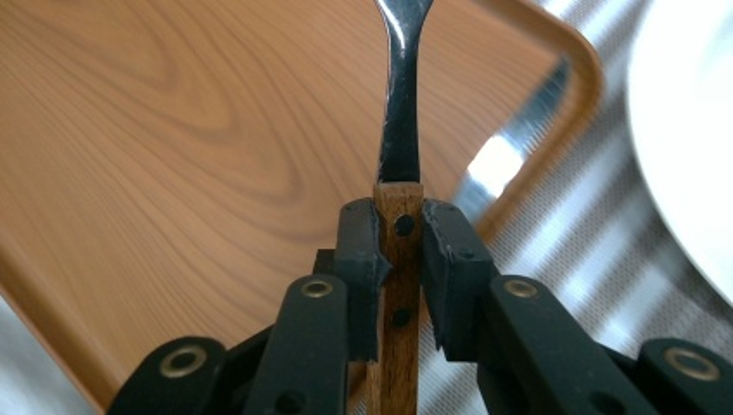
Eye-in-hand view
[request] I want the one farther from the camera, the fork at (401, 104) or the spot at (555, 149). Use a full sentence.
[reply] Checking the fork at (401, 104) against the spot at (555, 149), the farther from the camera turns out to be the spot at (555, 149).
[request] Distance of the knife at (510, 147) from the lens, in centimetres? Roughly is fine. Use a full sentence.
[reply] Judging by eye, the knife at (510, 147) is 17 cm from the camera.
[request] In this picture, how far from the camera is the spot at (479, 338), in centimetres? Roughly is fine. Use a full sentence.
[reply] The distance between the camera and the spot at (479, 338) comes out to 7 cm.
[request] In three-dimensional space, how far apart are the spot at (237, 166) and the fork at (401, 104), in centimetres? Roughly is fine. Use a full sentence.
[reply] The straight-line distance between the spot at (237, 166) and the fork at (401, 104) is 12 cm.
[request] depth of the spot at (237, 166)
(in centimetres) Roughly is fine. Use a full sentence.
[reply] The spot at (237, 166) appears at a camera distance of 18 cm.
[request] distance from camera to the spot at (495, 80), in centimetres? Roughly is fine. Use a full sentence.
[reply] From the viewpoint of this photo, the spot at (495, 80) is 18 cm away.
[request] How far does the camera sit from the spot at (676, 263), in centimetres? Roughly is fine. Use a full sentence.
[reply] The distance between the camera and the spot at (676, 263) comes out to 16 cm.
[request] So how far away from us is the spot at (445, 396) in this picture, in centimetres? Roughly is fine. Use a full sentence.
[reply] The z-distance from the camera to the spot at (445, 396) is 16 cm.
